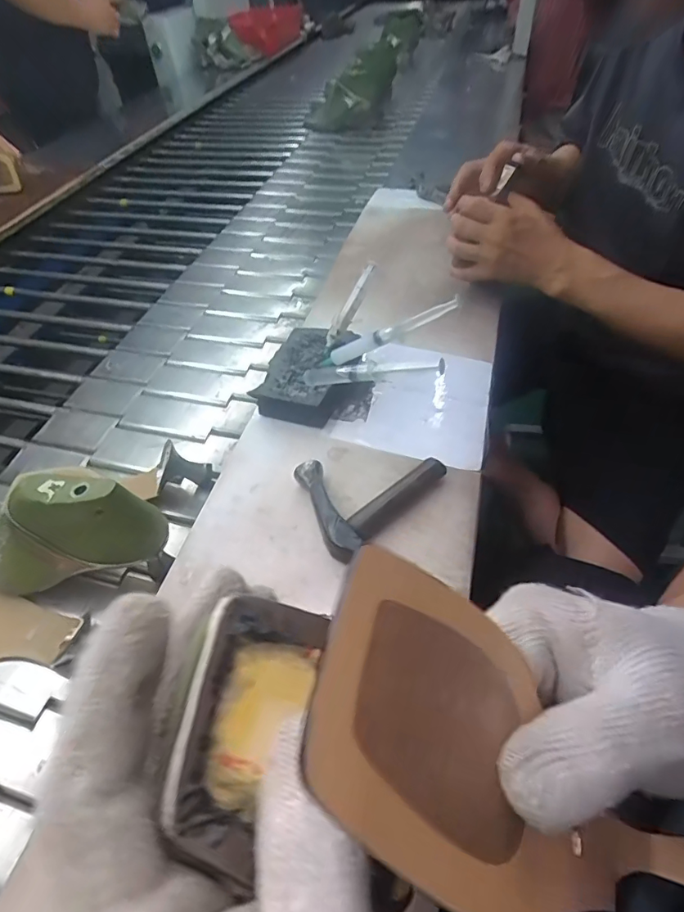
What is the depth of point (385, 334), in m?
0.494
